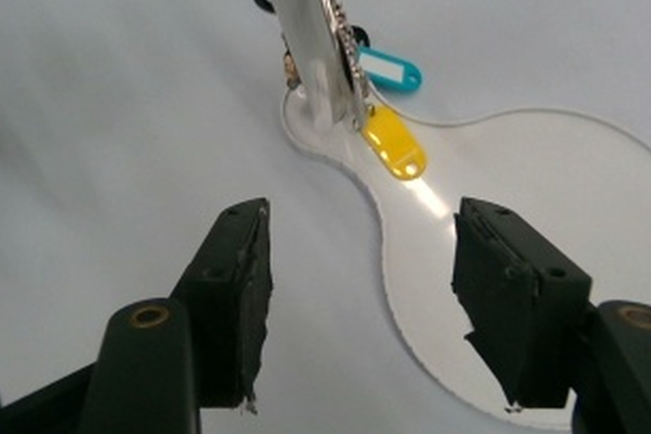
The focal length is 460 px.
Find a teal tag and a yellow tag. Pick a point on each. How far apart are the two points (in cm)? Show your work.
Teal tag: pixel (390, 69), depth ≈ 27.9 cm
Yellow tag: pixel (394, 145), depth ≈ 27.0 cm
Gap across the image ≈ 4.7 cm
Depth gap = 27.9 - 27.0 = 0.9 cm
Distance = √(gap across the image² + depth gap²) = √(4.7² + 0.9²) = 4.8 cm
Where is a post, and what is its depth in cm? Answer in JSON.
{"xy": [301, 18], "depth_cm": 17.7}
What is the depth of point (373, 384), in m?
0.254
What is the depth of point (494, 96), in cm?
27.6
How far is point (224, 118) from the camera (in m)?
0.298
